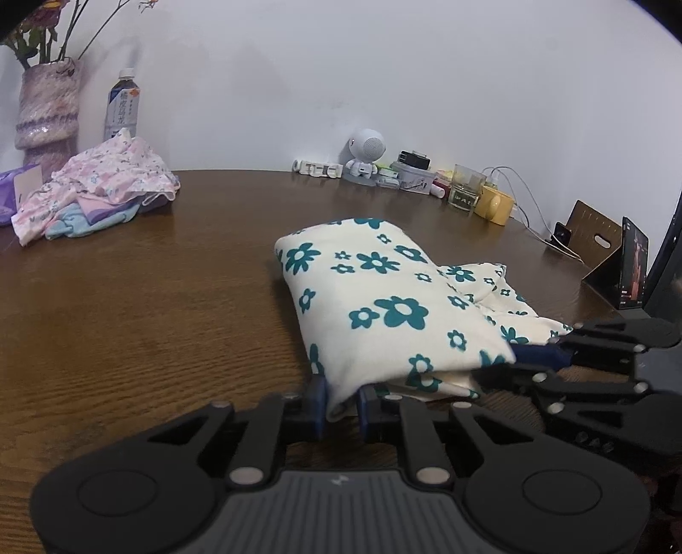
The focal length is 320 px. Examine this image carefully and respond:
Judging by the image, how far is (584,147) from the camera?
106.8cm

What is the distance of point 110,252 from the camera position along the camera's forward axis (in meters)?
0.246

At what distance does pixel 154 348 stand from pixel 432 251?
1.175ft

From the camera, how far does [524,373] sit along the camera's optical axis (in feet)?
0.511

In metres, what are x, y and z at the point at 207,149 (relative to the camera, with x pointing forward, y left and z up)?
(0.554, 0.276, 0.325)

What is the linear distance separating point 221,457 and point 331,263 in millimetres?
155

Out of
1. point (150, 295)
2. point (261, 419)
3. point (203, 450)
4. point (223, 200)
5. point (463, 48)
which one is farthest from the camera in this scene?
point (463, 48)

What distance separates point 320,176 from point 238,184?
0.222 metres

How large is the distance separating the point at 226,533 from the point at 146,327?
18.4cm

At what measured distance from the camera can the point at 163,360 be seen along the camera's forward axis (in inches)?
6.60

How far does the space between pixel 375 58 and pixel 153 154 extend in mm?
538

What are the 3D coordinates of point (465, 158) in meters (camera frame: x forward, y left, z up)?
(0.852, -0.384, 0.462)

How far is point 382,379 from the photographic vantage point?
14.6cm

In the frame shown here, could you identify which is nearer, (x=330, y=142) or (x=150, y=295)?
(x=150, y=295)

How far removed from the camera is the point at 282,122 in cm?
59.2

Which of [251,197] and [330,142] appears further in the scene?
[330,142]

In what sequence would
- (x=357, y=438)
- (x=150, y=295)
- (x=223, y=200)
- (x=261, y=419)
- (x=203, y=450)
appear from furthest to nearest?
(x=223, y=200) > (x=150, y=295) > (x=357, y=438) > (x=261, y=419) > (x=203, y=450)

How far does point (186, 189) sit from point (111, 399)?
400mm

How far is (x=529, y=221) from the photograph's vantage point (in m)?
1.147

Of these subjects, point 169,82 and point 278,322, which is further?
point 169,82

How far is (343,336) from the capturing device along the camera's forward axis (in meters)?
0.163

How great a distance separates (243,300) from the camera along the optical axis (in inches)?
9.26

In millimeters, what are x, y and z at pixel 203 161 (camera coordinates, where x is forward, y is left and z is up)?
(564, 287, 303)
